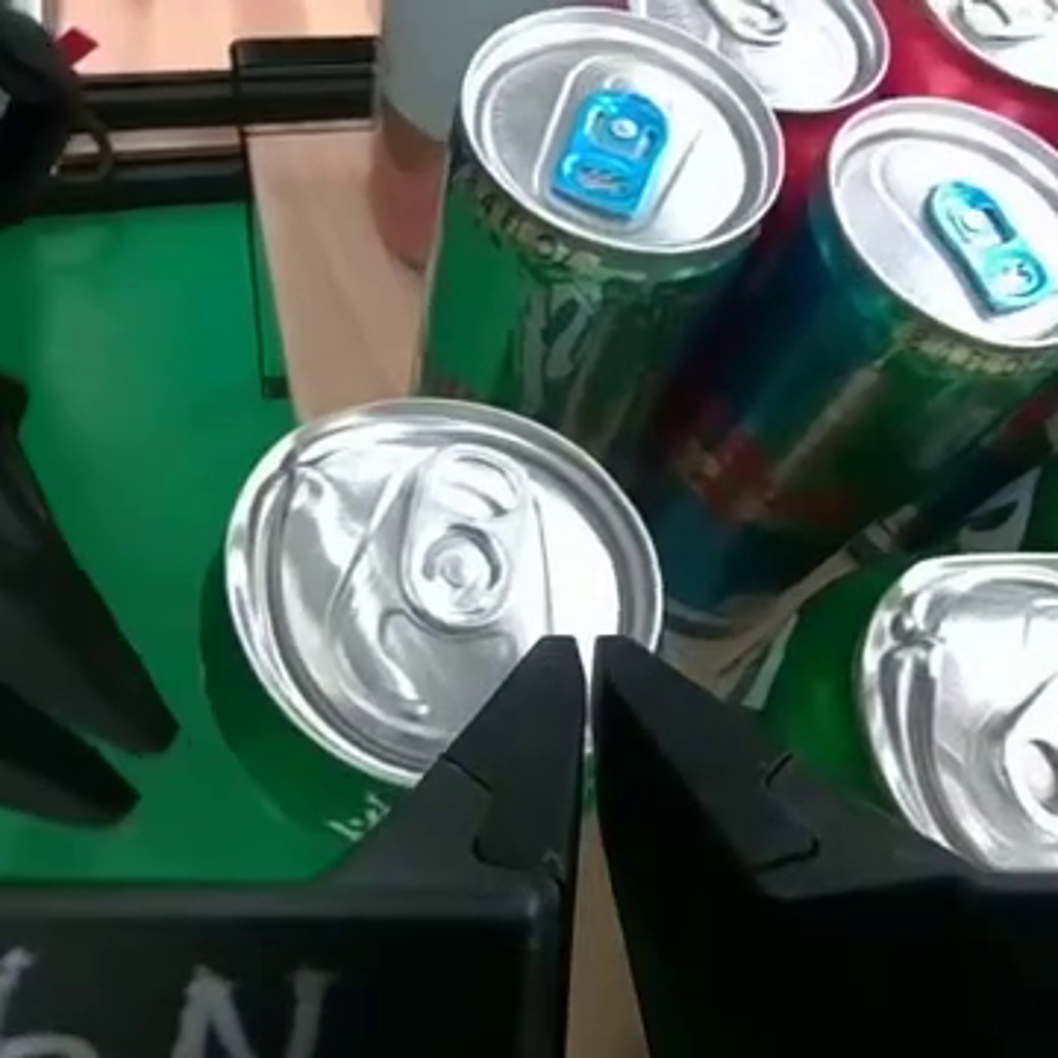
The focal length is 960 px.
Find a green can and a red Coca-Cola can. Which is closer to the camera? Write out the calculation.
Green can: at (612, 180), depth ≈ 14.1 cm
Red Coca-Cola can: at (1041, 60), depth ≈ 19.3 cm
Depths: 14.1 < 19.3
Closer to the camera: green can
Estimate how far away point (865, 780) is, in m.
0.13
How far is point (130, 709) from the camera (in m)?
0.15
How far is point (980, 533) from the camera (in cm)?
19.5
